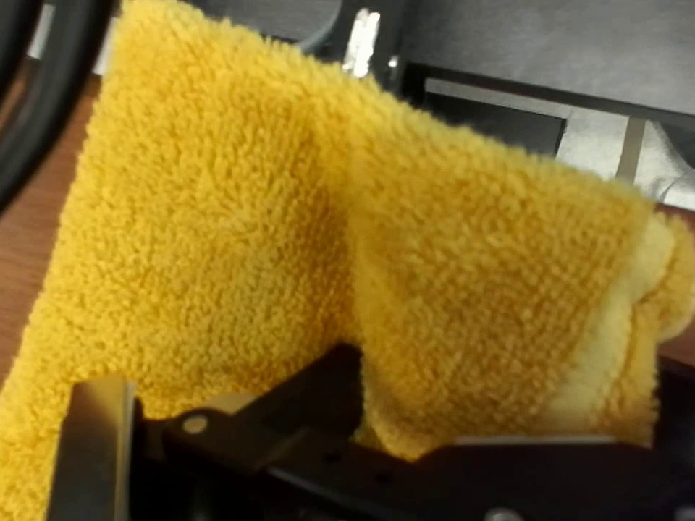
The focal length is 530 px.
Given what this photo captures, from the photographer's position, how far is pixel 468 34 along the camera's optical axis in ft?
0.55

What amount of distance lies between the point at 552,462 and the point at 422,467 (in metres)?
0.03

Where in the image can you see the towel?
[496, 303]

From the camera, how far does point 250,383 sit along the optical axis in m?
0.13

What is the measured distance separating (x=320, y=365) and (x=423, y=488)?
0.05 metres

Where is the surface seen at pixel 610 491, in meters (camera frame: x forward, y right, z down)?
(0.082, 0.042, 0.037)

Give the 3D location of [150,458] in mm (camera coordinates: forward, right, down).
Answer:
(93, -33, 34)

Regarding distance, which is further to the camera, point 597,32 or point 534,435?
point 597,32

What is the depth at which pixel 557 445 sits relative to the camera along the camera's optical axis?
94 millimetres

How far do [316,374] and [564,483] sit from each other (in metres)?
0.06

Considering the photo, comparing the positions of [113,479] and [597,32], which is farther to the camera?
[597,32]

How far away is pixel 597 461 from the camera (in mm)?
88

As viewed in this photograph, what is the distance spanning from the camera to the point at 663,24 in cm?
15.7

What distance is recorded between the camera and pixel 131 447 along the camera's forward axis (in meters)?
0.09

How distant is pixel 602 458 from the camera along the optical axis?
8.9cm

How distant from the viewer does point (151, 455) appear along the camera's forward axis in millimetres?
94

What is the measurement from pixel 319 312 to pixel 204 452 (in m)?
0.04
